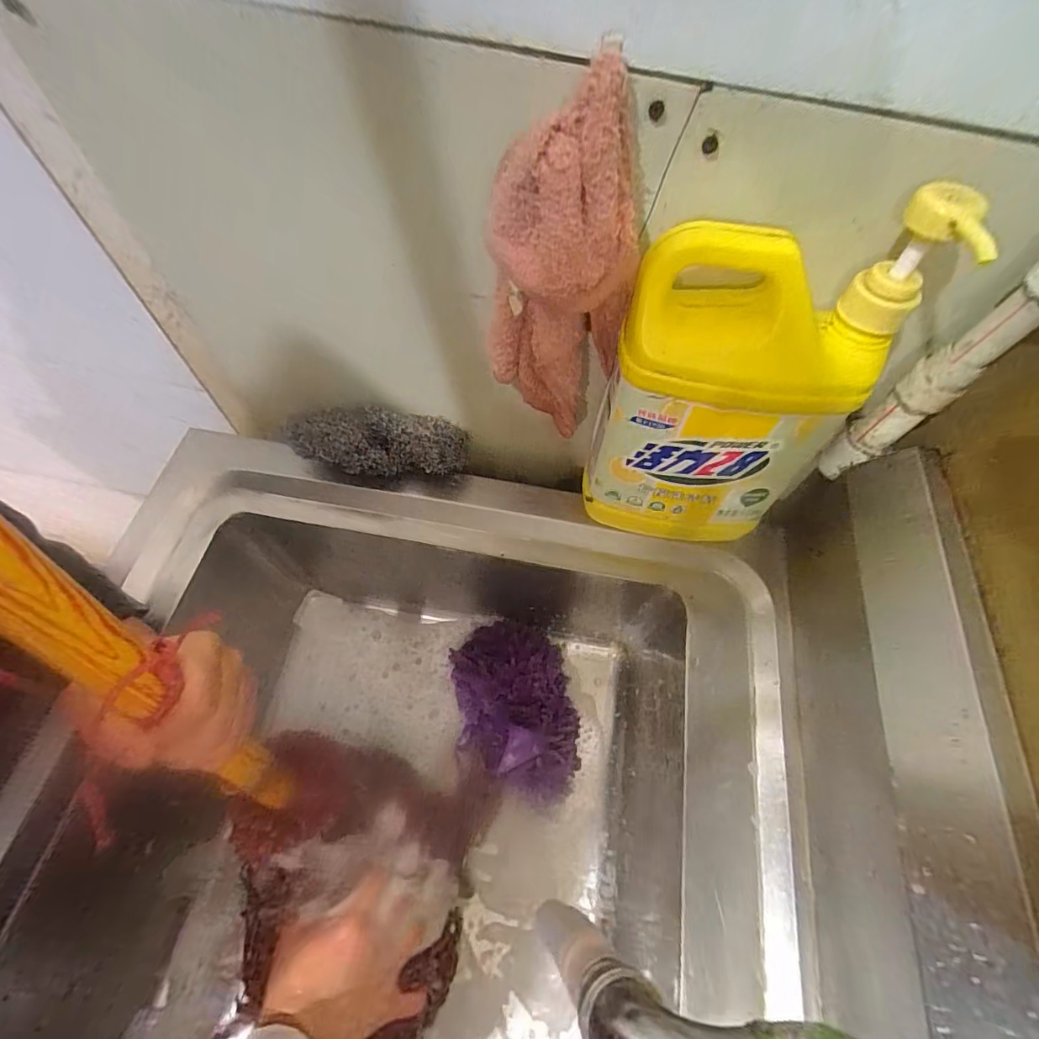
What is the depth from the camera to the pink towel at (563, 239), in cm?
29.6
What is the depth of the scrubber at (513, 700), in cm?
54.0
